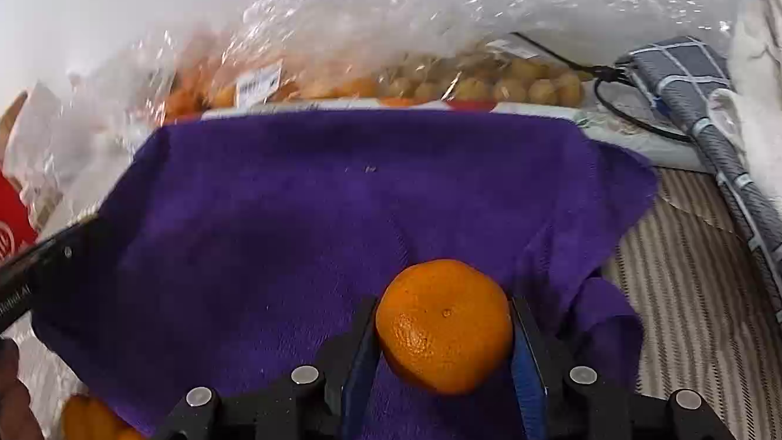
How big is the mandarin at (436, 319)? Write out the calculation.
Physical size ≈ 4.1 cm
Endpoints: (390, 282), (497, 369)
Apparent size = √((497 − 390)² + (369 − 282)²) = 138 px
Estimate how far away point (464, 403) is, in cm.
12.8
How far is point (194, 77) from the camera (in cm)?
28.8
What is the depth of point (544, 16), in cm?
20.2
